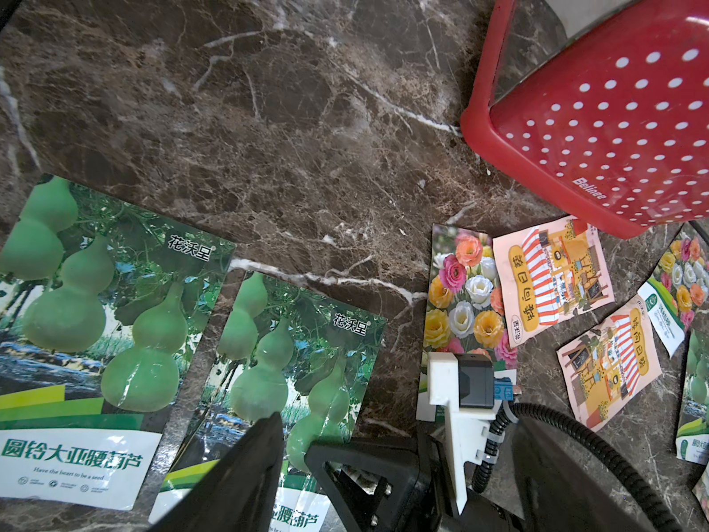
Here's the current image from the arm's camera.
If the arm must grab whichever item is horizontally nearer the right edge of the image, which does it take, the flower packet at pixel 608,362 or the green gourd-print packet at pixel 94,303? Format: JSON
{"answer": "the flower packet"}
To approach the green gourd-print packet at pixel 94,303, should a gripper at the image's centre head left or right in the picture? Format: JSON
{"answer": "left"}
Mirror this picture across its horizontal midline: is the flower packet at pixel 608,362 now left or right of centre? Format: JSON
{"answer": "right"}
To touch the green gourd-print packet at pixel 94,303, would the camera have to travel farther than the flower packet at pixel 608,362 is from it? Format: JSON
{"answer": "no"}
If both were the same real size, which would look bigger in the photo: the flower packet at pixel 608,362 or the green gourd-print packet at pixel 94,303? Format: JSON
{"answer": "the green gourd-print packet"}
